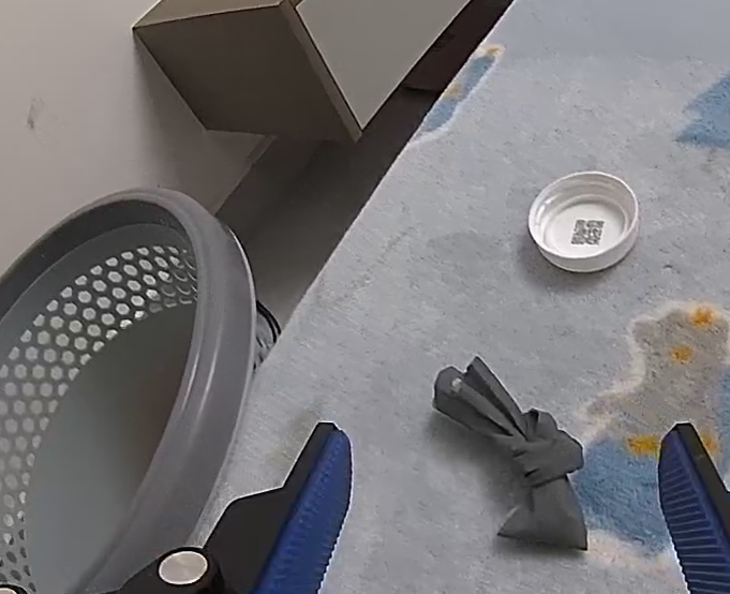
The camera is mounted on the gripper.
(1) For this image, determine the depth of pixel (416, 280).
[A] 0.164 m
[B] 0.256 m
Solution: [B]
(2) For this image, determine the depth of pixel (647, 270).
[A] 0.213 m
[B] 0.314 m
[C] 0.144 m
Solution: [A]
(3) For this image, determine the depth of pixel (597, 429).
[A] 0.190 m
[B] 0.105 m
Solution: [A]
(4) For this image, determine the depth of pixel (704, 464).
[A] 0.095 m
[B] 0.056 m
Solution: [A]
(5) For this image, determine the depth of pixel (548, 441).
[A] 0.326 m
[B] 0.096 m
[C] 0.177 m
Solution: [C]
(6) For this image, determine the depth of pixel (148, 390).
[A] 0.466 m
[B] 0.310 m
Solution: [A]
